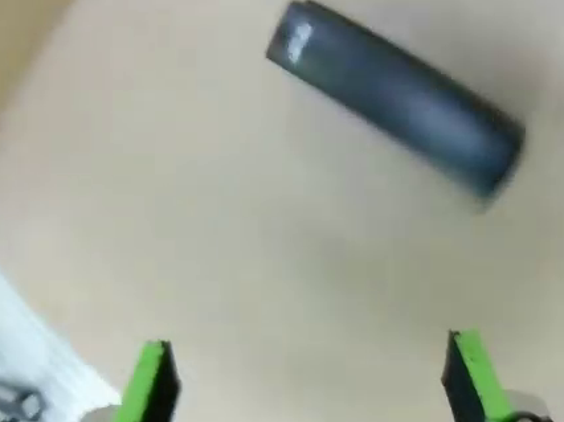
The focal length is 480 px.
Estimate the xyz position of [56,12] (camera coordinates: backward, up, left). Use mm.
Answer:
(-258, 123, 138)

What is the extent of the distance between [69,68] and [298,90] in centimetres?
14.9

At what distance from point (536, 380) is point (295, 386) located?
0.150 m

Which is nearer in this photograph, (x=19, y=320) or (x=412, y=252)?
(x=412, y=252)

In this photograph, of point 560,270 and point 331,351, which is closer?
point 560,270

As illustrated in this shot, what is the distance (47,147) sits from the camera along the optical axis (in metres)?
0.299

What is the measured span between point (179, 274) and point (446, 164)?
18.2 centimetres

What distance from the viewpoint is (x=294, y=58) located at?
195 mm

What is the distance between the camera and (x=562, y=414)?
24.2cm

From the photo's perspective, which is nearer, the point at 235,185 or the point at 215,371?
the point at 235,185

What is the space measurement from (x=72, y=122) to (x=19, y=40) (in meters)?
0.064

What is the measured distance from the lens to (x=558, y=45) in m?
0.188

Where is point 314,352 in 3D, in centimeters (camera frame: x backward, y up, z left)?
(-28.2, -8.5, -2.0)

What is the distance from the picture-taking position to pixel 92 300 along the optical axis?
32.9cm

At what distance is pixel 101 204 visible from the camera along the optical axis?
298 millimetres

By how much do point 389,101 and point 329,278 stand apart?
11.5 cm

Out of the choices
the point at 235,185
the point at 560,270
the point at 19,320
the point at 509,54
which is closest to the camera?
the point at 509,54

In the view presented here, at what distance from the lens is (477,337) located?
0.408 ft

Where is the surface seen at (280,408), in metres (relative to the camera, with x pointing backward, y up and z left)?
(-0.305, -0.132, 0.001)

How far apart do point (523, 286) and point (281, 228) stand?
0.134 meters

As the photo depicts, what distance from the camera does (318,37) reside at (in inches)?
7.38

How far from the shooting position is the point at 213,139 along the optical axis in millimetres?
258

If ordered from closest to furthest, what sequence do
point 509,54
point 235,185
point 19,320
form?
point 509,54
point 235,185
point 19,320
